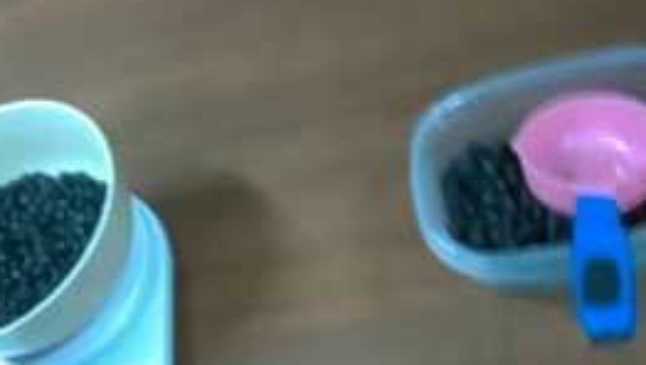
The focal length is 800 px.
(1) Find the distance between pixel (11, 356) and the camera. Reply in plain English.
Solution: 484 mm or so.
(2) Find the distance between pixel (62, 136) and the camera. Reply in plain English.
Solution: 521 mm or so.
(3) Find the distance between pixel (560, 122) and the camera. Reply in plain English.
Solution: 451 mm or so.
